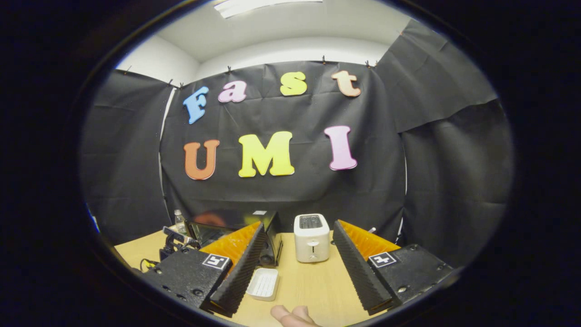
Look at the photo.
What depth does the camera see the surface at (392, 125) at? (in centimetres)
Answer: 73.6 cm
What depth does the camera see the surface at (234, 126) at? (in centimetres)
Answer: 89.3 cm
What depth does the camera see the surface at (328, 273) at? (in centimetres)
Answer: 32.6 cm
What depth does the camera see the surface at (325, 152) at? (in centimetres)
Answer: 80.8 cm
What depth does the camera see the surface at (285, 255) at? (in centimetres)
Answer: 46.5 cm
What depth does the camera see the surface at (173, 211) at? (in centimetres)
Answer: 73.2 cm
